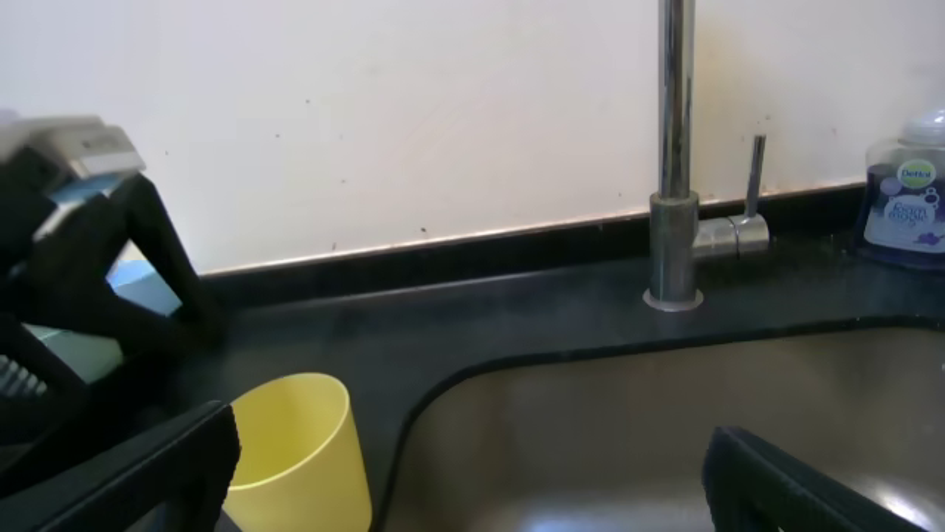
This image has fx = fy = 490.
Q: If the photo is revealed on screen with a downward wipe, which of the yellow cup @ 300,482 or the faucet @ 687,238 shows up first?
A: the faucet
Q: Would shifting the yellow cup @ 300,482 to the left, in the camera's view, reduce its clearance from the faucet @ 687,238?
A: no
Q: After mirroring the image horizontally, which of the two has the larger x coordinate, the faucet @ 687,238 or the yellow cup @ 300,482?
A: the yellow cup
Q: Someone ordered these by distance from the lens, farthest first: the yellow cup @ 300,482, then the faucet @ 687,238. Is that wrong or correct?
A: wrong
